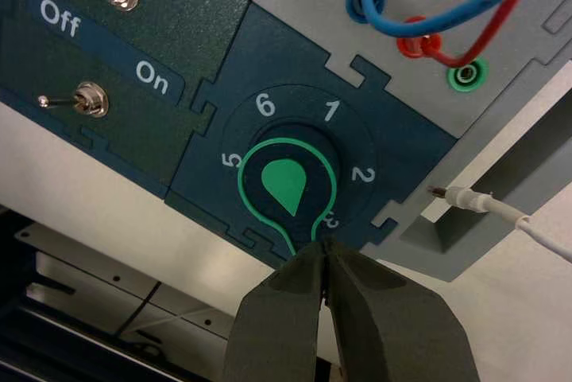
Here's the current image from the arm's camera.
Operator: If a cloth were dragged sideways across the view toward the right, which would be the final one it met, the loose white plug or the knob?
Robot: the loose white plug
Operator: Drawing a vertical divider line midway between the knob and the loose white plug, which side of it is the loose white plug on, right or left?
Robot: right
